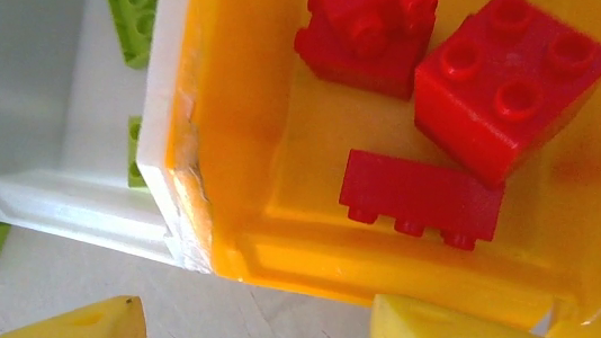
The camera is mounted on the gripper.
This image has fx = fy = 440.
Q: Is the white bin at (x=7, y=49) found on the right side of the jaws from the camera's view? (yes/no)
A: No.
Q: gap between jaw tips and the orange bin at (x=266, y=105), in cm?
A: It measures 8.8 cm.
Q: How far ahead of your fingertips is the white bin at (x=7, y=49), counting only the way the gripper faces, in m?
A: Estimated 0.128 m.
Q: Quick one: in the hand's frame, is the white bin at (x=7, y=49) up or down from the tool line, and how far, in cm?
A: Go 2.7 cm up.
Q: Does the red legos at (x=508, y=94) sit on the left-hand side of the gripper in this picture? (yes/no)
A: No.
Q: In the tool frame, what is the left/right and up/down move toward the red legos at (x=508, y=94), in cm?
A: It's 5.8 cm right and 4.0 cm up in the gripper's frame.
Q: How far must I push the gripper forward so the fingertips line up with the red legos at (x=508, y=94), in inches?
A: Estimated 1.2 in.
